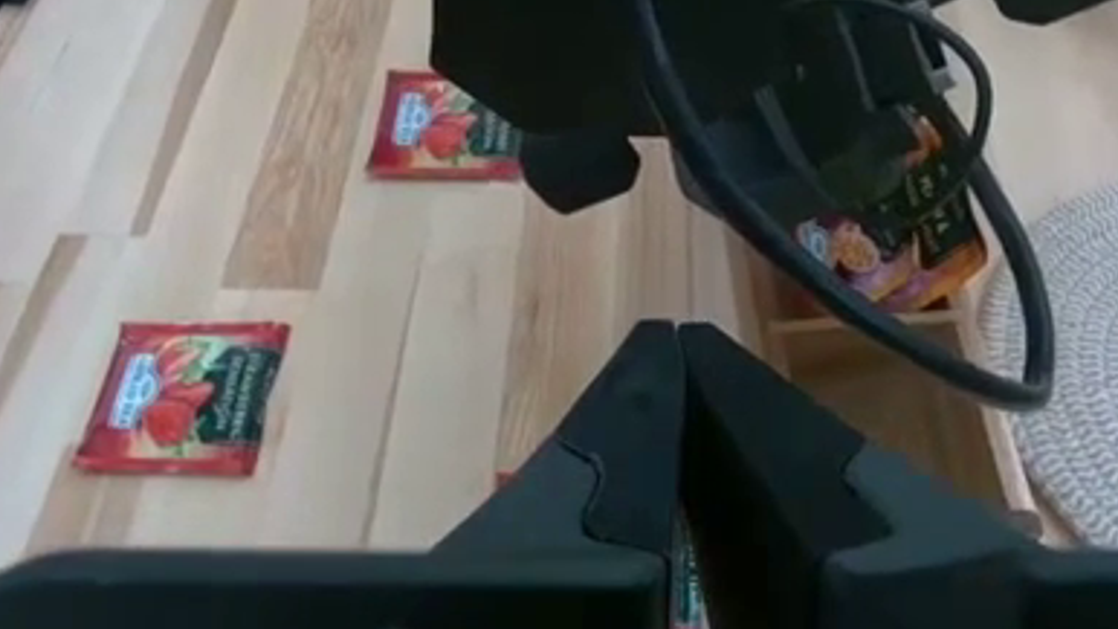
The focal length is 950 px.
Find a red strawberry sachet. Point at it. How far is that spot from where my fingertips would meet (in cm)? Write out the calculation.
Where the fingertips would meet: pixel (673, 353), depth ≈ 10.9 cm
Red strawberry sachet: pixel (181, 413), depth ≈ 38.2 cm
Ahead = object depth - fingertip depth = 38.2 - 10.9 = 27.3 cm
Right of the fingertips ≈ -17.4 cm
Down from the fingertips ≈ 7.1 cm
Total distance = √(ahead² + right² + down²) = √(27.3² + (-17.4)² + 7.1²) = 33.1 cm
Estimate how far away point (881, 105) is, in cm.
21.2
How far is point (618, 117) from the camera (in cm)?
17.7
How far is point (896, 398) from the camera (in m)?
0.364
